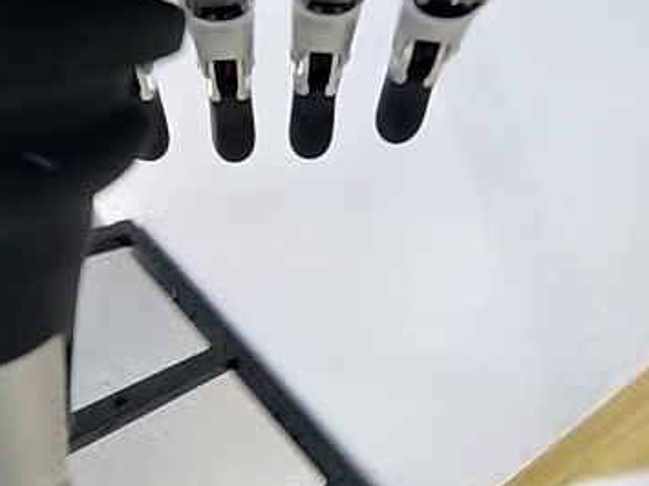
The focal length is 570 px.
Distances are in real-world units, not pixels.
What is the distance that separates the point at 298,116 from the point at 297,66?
0.019 metres

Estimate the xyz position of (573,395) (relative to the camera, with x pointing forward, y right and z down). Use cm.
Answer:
(37.7, 14.2, 9.1)

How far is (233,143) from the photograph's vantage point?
179mm

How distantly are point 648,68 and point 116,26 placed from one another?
0.335 metres

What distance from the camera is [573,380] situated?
0.377 m

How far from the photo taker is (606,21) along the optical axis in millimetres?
338

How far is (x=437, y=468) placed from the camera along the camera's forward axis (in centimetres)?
45.3

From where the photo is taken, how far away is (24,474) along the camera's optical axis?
0.064 m

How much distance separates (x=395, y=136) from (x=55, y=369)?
143 mm

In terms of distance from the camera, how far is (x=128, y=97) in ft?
0.193

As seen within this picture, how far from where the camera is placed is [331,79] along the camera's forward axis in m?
0.167

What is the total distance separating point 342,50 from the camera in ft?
0.508

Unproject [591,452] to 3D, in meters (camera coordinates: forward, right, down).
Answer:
(0.321, 0.130, 0.106)

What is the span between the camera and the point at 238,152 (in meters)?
0.182

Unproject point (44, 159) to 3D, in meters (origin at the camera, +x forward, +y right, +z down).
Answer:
(0.050, -0.026, -0.008)

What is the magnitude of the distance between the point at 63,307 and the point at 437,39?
112mm

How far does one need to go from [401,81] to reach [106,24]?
127mm
